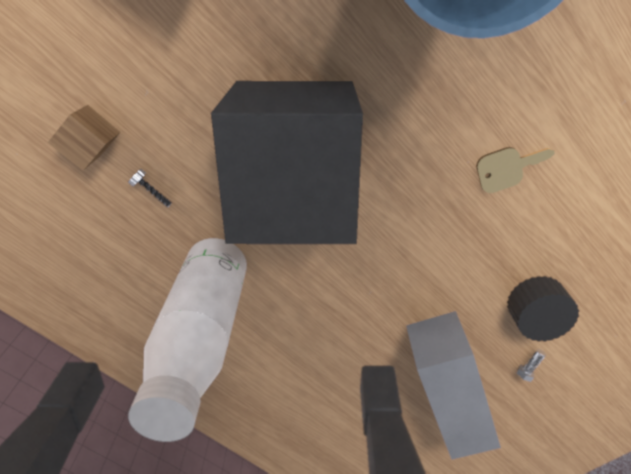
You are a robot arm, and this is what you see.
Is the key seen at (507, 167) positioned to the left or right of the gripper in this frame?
right
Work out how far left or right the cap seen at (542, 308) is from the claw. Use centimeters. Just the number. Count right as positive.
17.9
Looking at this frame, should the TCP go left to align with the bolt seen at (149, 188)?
yes
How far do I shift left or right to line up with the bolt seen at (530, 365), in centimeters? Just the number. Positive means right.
19.1
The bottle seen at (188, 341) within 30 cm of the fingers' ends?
yes
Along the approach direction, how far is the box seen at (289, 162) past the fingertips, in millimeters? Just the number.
111
